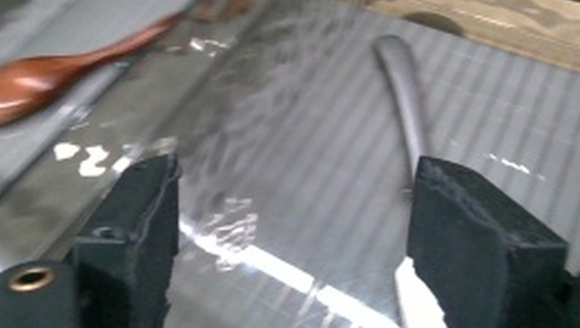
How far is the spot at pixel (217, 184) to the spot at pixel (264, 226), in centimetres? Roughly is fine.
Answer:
3 cm
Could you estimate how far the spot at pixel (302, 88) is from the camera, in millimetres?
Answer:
267 mm
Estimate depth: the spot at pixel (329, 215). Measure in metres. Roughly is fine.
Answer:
0.22 m
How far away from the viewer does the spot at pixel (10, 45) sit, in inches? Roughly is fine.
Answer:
12 in
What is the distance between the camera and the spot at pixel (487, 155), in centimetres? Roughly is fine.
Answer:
24 cm
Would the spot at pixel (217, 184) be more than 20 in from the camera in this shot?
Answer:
no
